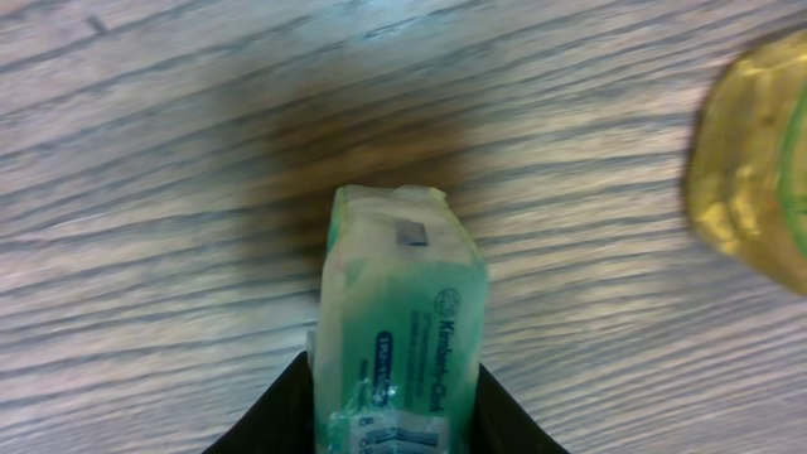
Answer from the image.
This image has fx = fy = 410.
TCP approach offset of the bottle at pixel <747, 178> (inches)	0.8
Euclidean distance to the teal packet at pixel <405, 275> from fingertips (inches)	1.7
required lateral move for the bottle at pixel <747, 178>	right
